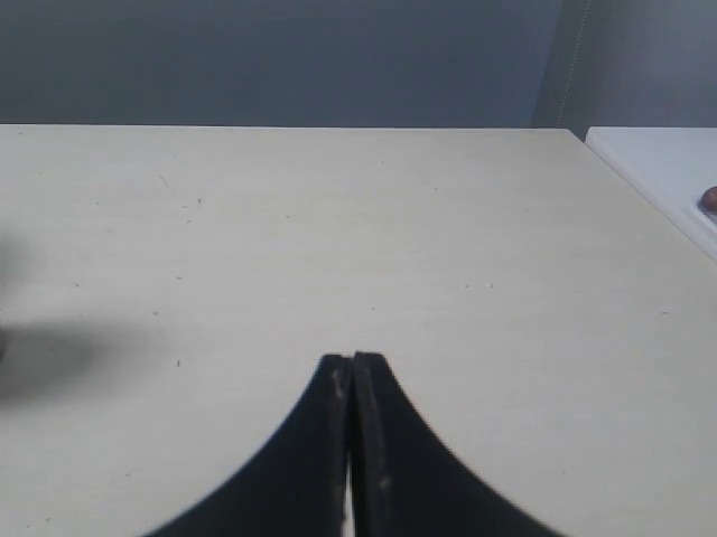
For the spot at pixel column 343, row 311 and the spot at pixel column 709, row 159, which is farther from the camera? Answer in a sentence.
When the spot at pixel column 343, row 311 and the spot at pixel column 709, row 159 are compared by camera distance, the farther is the spot at pixel column 709, row 159.
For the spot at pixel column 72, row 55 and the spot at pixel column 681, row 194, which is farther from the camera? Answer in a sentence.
When the spot at pixel column 72, row 55 and the spot at pixel column 681, row 194 are compared by camera distance, the farther is the spot at pixel column 72, row 55.
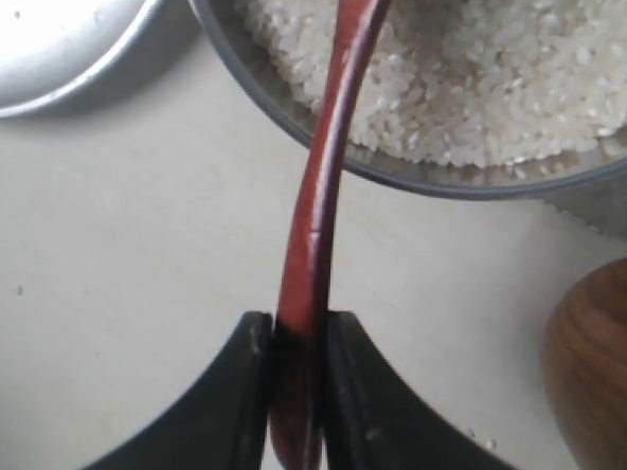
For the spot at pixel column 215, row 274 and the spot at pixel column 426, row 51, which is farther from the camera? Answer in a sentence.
When the spot at pixel column 215, row 274 and the spot at pixel column 426, row 51 are compared by camera distance, the farther is the spot at pixel column 215, row 274.
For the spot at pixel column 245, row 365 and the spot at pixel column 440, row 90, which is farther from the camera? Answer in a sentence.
When the spot at pixel column 245, row 365 and the spot at pixel column 440, row 90 are compared by camera distance, the farther is the spot at pixel column 440, row 90.
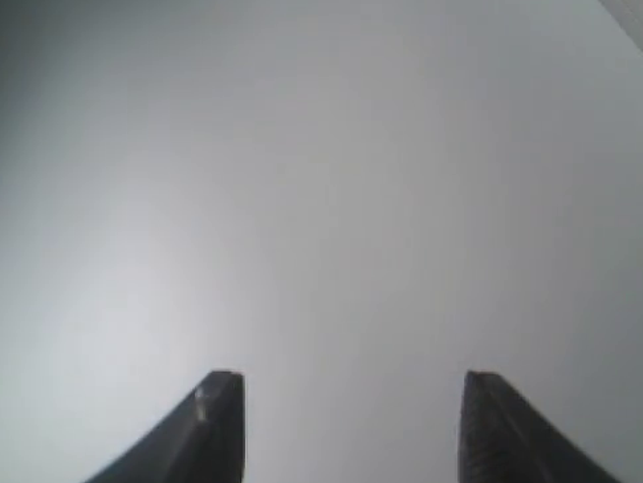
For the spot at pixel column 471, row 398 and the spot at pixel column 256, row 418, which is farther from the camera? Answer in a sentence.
When the spot at pixel column 471, row 398 and the spot at pixel column 256, row 418 are compared by camera distance, the farther is the spot at pixel column 256, row 418.
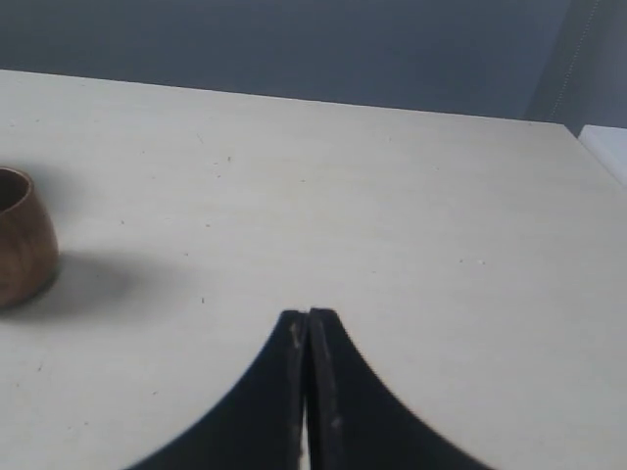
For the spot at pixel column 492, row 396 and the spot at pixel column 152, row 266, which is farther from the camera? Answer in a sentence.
When the spot at pixel column 492, row 396 and the spot at pixel column 152, row 266 are compared by camera distance, the farther is the spot at pixel column 152, row 266.
